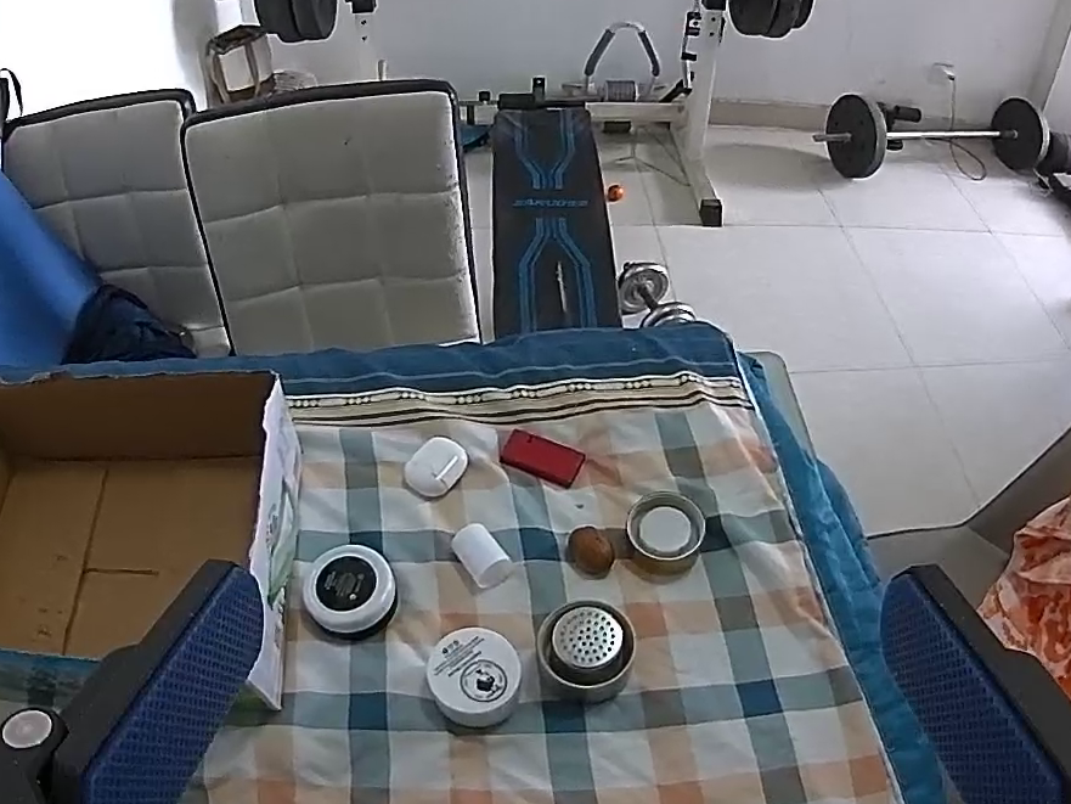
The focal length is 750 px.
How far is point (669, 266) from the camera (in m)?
1.984
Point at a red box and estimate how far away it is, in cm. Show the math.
Pixel: (542, 457)
Edges: (502, 443), (579, 472)
Span in pixels = √((579 - 502)² + (472 - 443)²) = 82 px
Real span ≈ 7.3 cm
Depth = focal length × real span / span in pixels = 750 × 7.3 / 82 = 66.8 cm
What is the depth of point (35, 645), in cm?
48.0
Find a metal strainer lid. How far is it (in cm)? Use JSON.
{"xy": [587, 644], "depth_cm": 49.1}
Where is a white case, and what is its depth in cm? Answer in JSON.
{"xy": [434, 465], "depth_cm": 63.2}
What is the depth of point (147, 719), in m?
0.076
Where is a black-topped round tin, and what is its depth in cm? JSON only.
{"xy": [351, 586], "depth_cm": 53.8}
